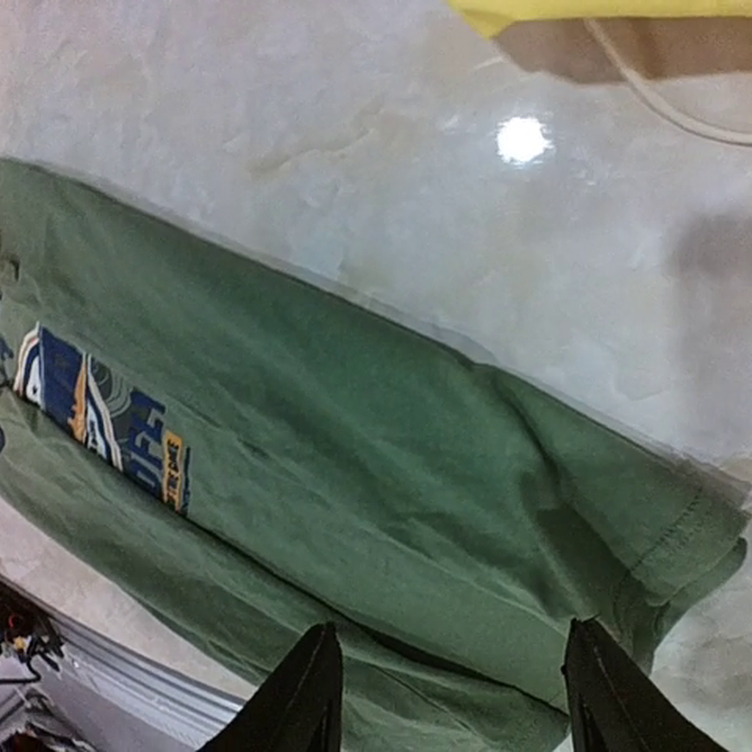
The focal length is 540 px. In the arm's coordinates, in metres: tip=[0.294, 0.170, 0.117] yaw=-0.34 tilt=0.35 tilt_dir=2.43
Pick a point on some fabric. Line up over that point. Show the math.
Fabric: at (495, 19)
Where the gripper would land: (544, 436)
Offset right in the image ≈ -0.006 m
Offset up in the image ≈ 0.129 m
Image right, in the arm's axes = (cos(yaw), sin(yaw)) = (cos(-0.34), sin(-0.34)) = (0.943, -0.333)
Image up, in the arm's axes = (-sin(yaw), cos(yaw)) = (0.333, 0.943)
Move = offset right × image right + offset up × image up = -0.006 × (0.943, -0.333) + 0.129 × (0.333, 0.943) = (0.037, 0.124) m
Goal = tip + move = (0.294, 0.170) + (0.037, 0.124) = (0.331, 0.294) m
Distance to move = √(0.037² + 0.124²) = 0.129 m
Lined up before moving (within 0.02 m)? 0.129 ≥ 0.02, so no
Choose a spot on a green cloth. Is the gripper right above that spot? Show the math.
Green cloth: at (300, 462)
Where the gripper would land: (544, 436)
Offset right in the image ≈ -0.100 m
Offset up in the image ≈ -0.021 m
Image right, in the arm's axes = (cos(yaw), sin(yaw)) = (cos(-0.34), sin(-0.34)) = (0.943, -0.333)
Image up, in the arm's axes = (-sin(yaw), cos(yaw)) = (0.333, 0.943)
Move = offset right × image right + offset up × image up = -0.100 × (0.943, -0.333) + (-0.021) × (0.333, 0.943) = (-0.101, 0.013) m
Goal = tip + move = (0.294, 0.170) + (-0.101, 0.013) = (0.193, 0.183) m
Distance to move = √((-0.101)² + 0.013²) = 0.102 m
Lined up (within 0.02 m)? 0.102 ≥ 0.02, so no
